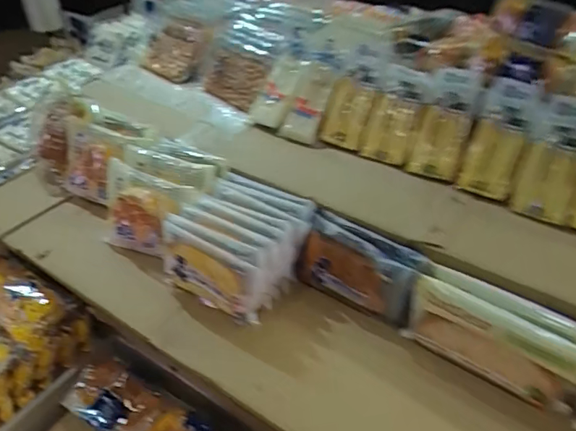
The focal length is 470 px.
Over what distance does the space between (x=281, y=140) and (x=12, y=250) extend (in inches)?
16.89

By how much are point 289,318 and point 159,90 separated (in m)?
0.523

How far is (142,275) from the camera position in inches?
25.46

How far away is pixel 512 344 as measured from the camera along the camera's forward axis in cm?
48.7

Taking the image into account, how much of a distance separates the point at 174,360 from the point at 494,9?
0.613 metres

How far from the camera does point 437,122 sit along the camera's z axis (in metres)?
0.623

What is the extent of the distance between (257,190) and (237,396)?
0.873 ft

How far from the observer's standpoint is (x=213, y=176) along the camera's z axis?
2.163 ft

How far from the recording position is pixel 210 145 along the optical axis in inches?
29.14

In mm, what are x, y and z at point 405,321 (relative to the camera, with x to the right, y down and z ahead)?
(141, 127, 566)

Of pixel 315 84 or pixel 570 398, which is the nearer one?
pixel 570 398

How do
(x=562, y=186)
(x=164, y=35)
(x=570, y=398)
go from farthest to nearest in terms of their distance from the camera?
1. (x=164, y=35)
2. (x=562, y=186)
3. (x=570, y=398)

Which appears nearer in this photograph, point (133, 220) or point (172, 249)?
point (172, 249)

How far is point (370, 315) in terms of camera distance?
1.945 feet

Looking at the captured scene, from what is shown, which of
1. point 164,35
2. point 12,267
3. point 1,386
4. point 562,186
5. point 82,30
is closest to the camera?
point 562,186

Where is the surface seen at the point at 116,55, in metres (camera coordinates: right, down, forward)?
(-0.399, -0.373, 1.103)

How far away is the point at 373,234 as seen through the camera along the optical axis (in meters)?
0.580

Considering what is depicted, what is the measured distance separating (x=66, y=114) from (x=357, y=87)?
45.3 centimetres

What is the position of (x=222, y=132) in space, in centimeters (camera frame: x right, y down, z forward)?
(-10.4, -13.1, 74.9)

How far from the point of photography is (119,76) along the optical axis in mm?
966

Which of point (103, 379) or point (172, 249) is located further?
point (103, 379)

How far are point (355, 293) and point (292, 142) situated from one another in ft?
0.853

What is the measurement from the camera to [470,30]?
0.792 m
